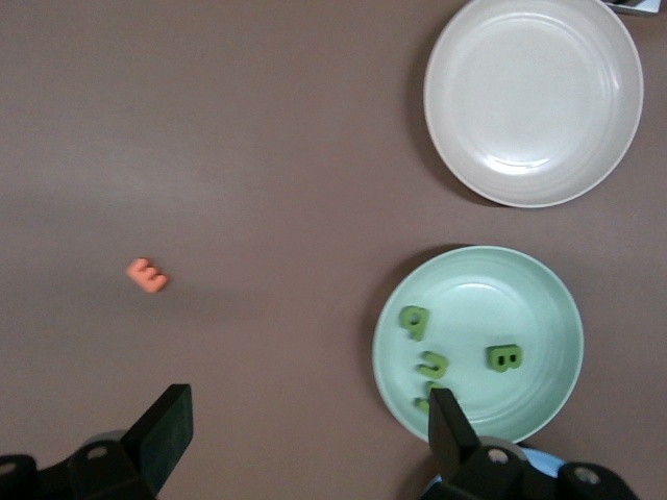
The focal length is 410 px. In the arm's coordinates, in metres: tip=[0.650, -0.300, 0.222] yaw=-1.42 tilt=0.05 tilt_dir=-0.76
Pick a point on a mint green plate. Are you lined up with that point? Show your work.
Mint green plate: at (487, 297)
Where the gripper would land: (317, 305)
Gap right in the image ≈ 0.165 m
Gap up in the image ≈ 0.004 m
Image right, in the arm's axes = (cos(yaw), sin(yaw)) = (cos(-1.42), sin(-1.42)) = (0.150, -0.989)
Image up, in the arm's axes = (-sin(yaw), cos(yaw)) = (0.989, 0.150)
Move = gap right × image right + gap up × image up = 0.165 × (0.150, -0.989) + 0.004 × (0.989, 0.150) = (0.029, -0.163) m
Target = tip + move = (0.650, -0.300) + (0.029, -0.163) = (0.679, -0.463) m
Length of the move = √(0.029² + (-0.163)²) = 0.166 m
Lined up (within 0.02 m)? 0.166 ≥ 0.02, so no
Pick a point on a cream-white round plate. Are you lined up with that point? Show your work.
Cream-white round plate: at (534, 85)
Where the gripper would land: (317, 305)
Gap right in the image ≈ 0.206 m
Gap up in the image ≈ 0.204 m
Image right, in the arm's axes = (cos(yaw), sin(yaw)) = (cos(-1.42), sin(-1.42)) = (0.150, -0.989)
Image up, in the arm's axes = (-sin(yaw), cos(yaw)) = (0.989, 0.150)
Move = gap right × image right + gap up × image up = 0.206 × (0.150, -0.989) + 0.204 × (0.989, 0.150) = (0.233, -0.173) m
Target = tip + move = (0.650, -0.300) + (0.233, -0.173) = (0.883, -0.473) m
Length of the move = √(0.233² + (-0.173)²) = 0.290 m
Lined up (within 0.02 m)? 0.290 ≥ 0.02, so no
